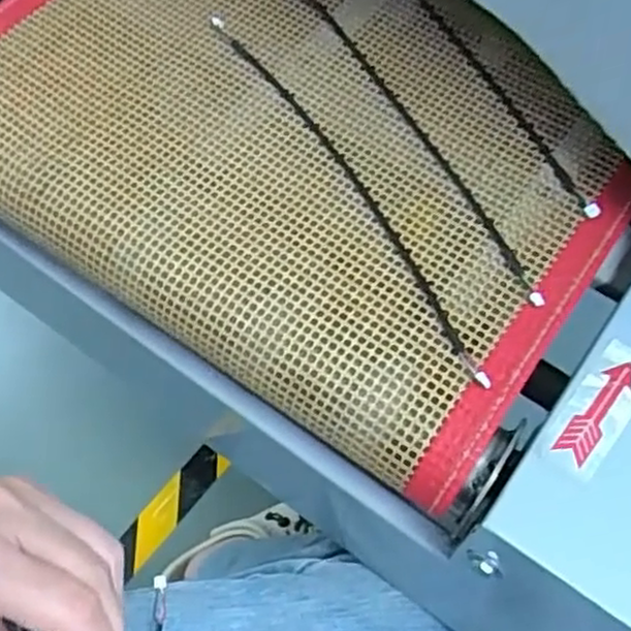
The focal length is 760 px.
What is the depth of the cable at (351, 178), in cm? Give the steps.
Opposite edges: (218, 17), (490, 387)
Physical span: about 25.3 cm
Span in the image = sqrt((490 - 218)^2 + (387 - 17)^2) = 459 px
Distance = focal length * physical span / span in the image = 760 * 25.3 / 459 = 41.9 cm
